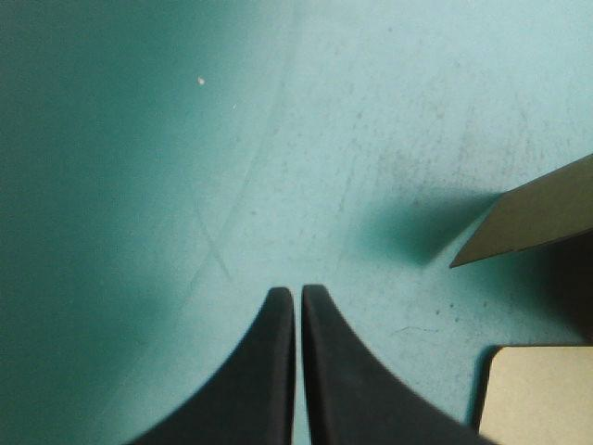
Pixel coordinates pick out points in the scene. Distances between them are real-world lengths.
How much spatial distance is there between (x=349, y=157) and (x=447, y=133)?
0.094m

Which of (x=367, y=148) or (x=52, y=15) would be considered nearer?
(x=52, y=15)

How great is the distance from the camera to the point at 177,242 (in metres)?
0.282

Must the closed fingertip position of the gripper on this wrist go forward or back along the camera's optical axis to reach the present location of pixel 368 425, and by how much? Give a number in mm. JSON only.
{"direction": "back", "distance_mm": 59}

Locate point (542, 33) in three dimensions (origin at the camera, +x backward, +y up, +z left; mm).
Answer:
(-440, 158, -237)

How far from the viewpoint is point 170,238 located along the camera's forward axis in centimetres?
28.1

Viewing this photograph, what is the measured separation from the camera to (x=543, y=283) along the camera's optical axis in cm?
37.6

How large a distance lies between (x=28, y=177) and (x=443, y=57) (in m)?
0.324

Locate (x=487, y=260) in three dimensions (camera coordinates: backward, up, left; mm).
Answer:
(-361, -47, -153)

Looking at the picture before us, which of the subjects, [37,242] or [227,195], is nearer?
[37,242]

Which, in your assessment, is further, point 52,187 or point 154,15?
point 154,15

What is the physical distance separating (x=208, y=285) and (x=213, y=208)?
0.049 m

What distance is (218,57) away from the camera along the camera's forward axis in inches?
12.57

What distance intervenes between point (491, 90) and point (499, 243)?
0.531ft

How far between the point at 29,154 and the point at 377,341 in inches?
9.73

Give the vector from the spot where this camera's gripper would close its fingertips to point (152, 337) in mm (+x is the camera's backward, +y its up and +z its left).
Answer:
(-146, -48, 83)

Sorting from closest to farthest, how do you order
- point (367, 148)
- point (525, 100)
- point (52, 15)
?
point (52, 15)
point (367, 148)
point (525, 100)

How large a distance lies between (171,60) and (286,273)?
0.529 ft

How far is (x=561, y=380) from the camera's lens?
1.186 ft

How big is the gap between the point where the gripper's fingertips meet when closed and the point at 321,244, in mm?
196

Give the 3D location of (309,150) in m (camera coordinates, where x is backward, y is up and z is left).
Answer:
(-0.328, 0.035, -0.011)

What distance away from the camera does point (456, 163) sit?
14.61 inches

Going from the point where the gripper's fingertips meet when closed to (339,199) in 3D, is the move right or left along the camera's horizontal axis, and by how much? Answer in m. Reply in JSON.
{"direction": "right", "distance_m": 0.032}

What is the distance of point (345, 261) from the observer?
0.319 metres

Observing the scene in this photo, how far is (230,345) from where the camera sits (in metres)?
0.280

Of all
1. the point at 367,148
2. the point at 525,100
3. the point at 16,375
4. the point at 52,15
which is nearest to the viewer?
the point at 16,375

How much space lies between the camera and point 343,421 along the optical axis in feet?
0.205
